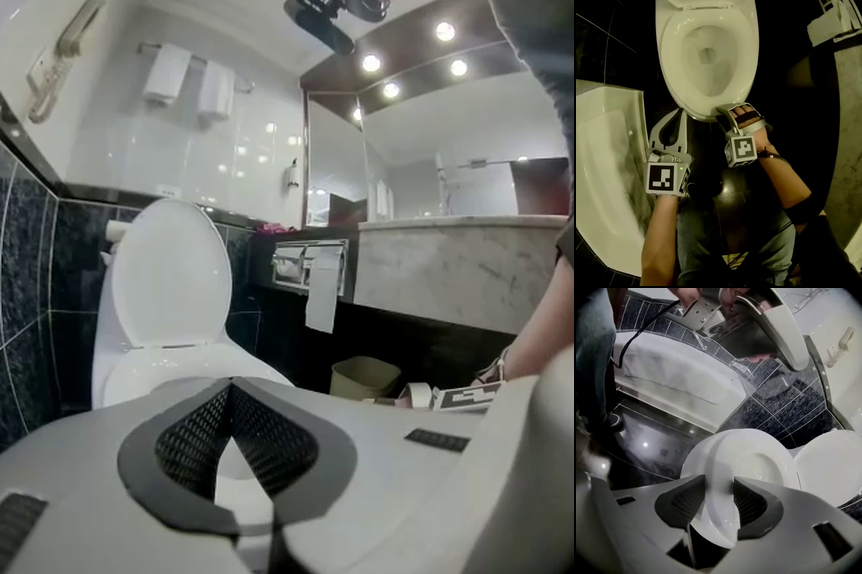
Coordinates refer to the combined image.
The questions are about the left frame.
what is distance of the white lid seen at x=171, y=273 to the camera
Use centimeters. A rough figure will do. Number only.
49
Next, the distance between pixel x=322, y=284 and the white lid seen at x=171, y=273. Use centimeters. A rough figure will do. Number only.
46
From this vantage point, how far off is pixel x=162, y=365 (centimeters)? A rough figure will do. Number only.
38
Pixel x=172, y=156 is how far from the camera (centimeters)? A rough figure will do. Number only.
62
